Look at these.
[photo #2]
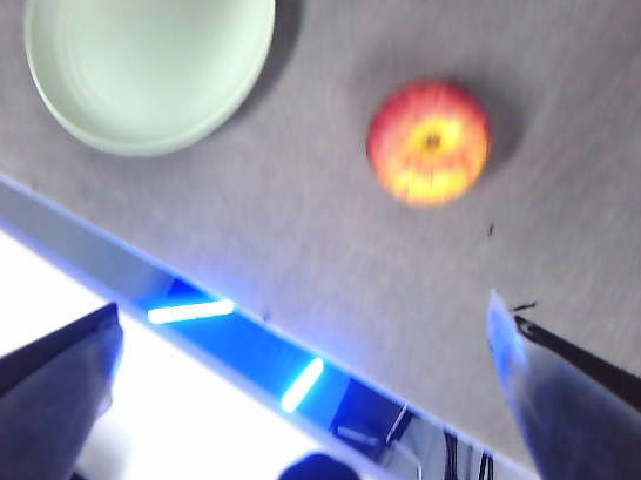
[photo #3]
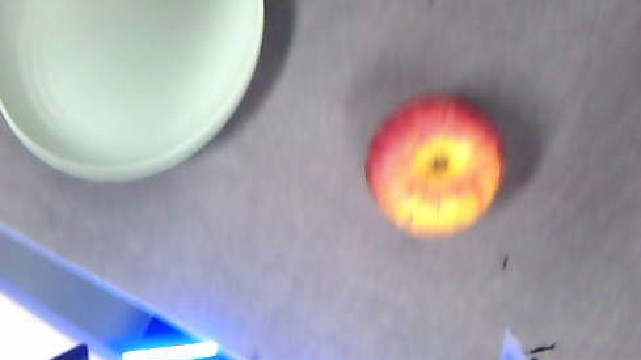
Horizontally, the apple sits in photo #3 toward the right.
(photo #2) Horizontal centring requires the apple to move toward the left.
